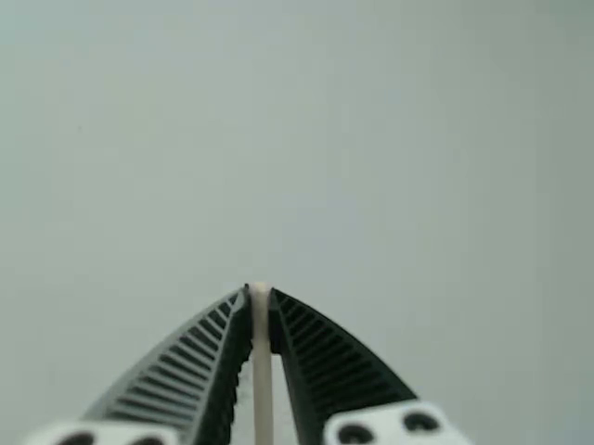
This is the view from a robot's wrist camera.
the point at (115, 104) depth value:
381 mm.
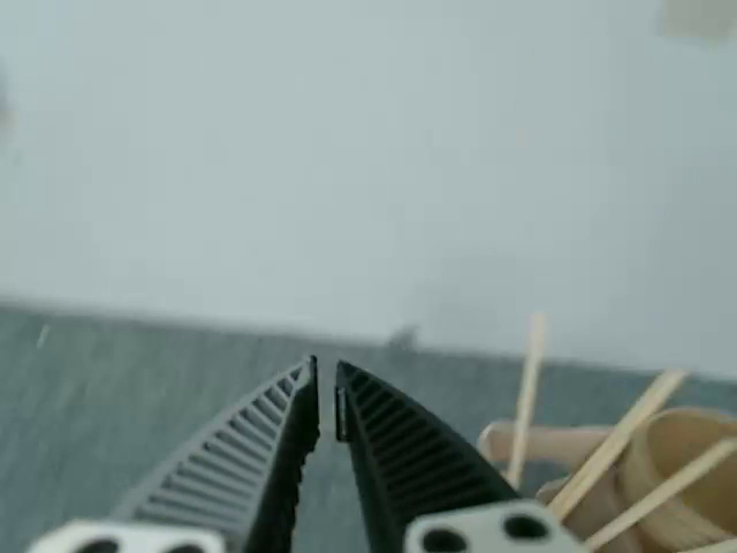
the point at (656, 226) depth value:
476 mm.
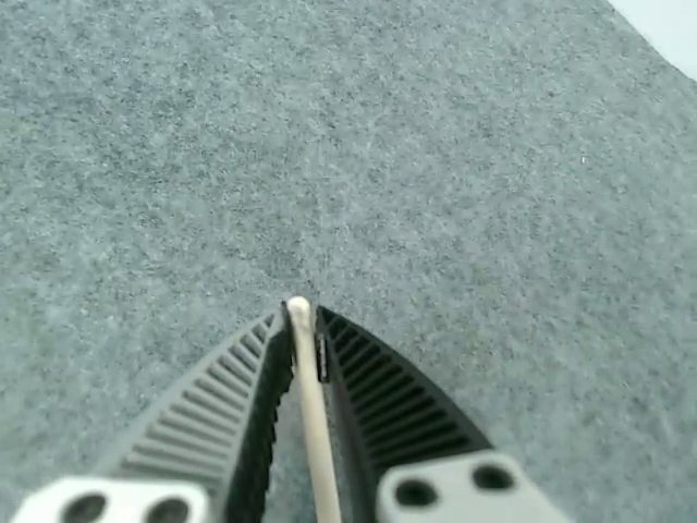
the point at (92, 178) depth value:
194 mm.
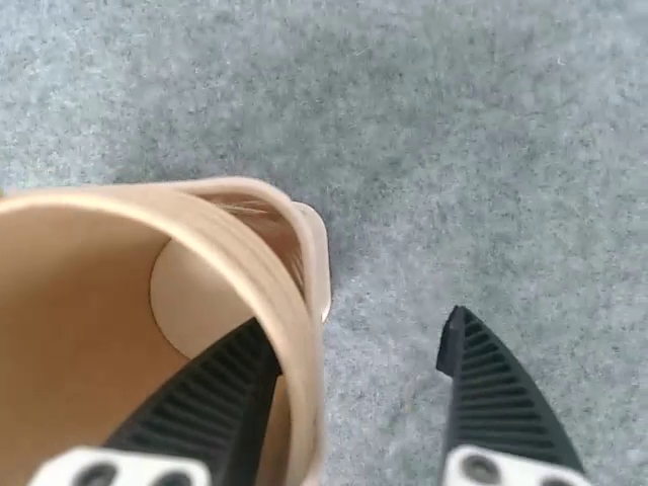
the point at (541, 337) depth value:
250 mm.
